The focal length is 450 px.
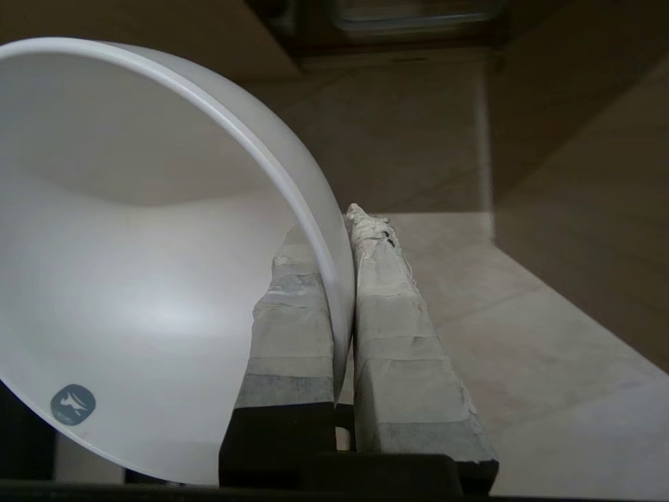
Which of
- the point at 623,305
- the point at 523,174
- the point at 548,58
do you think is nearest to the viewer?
the point at 623,305

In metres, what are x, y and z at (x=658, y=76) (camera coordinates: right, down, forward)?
(0.309, -0.167, 0.451)

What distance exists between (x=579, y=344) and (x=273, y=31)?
3.509ft

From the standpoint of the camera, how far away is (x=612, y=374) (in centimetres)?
120.8

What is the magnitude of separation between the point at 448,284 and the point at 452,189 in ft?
0.786

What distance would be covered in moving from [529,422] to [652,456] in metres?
0.337

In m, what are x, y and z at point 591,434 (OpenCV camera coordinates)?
(0.694, 0.496, 1.257)

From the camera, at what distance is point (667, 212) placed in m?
0.460

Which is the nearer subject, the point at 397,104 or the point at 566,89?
the point at 566,89

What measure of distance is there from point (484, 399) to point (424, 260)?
42.9 cm

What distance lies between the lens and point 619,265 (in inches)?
21.89

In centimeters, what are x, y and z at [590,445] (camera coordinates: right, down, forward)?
(69.6, 53.2, 126.6)

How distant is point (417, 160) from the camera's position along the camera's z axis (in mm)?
1099

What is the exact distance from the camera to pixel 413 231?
1140mm

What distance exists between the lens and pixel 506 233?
38.73 inches

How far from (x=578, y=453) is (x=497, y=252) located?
2.070 feet

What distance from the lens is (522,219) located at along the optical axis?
87.7 cm

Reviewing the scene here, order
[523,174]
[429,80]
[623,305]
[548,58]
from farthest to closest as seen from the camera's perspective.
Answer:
[429,80]
[523,174]
[548,58]
[623,305]

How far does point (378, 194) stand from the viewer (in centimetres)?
112.4

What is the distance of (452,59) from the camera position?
38.59 inches

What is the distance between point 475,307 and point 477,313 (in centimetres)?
1.8

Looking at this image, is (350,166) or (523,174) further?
(350,166)

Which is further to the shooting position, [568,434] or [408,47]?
[568,434]
